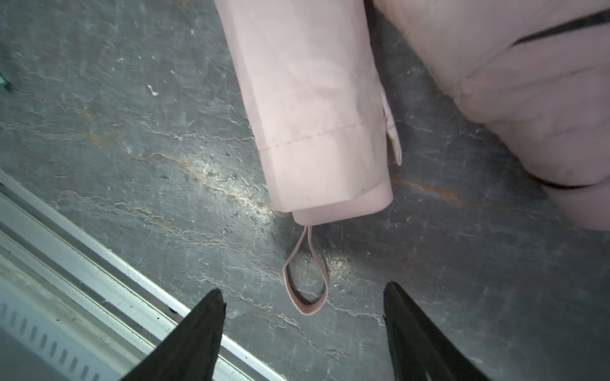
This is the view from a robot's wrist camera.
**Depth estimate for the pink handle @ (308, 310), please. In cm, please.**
approximately 14.3 cm

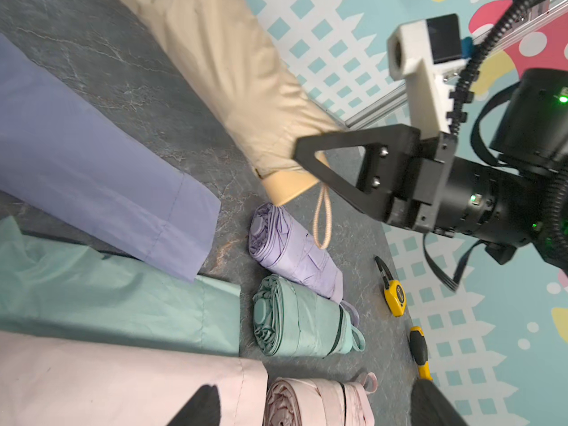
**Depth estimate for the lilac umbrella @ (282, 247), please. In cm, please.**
approximately 31.9 cm

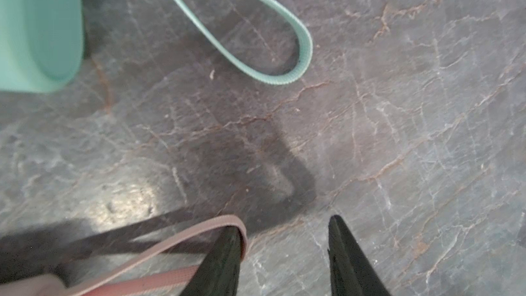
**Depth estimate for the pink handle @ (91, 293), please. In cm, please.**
approximately 8.5 cm

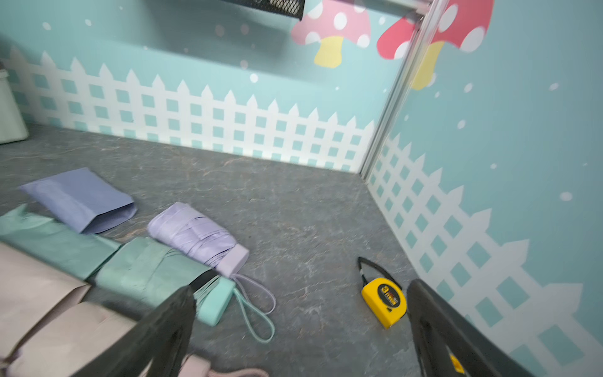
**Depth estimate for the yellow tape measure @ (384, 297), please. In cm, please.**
approximately 32.7 cm

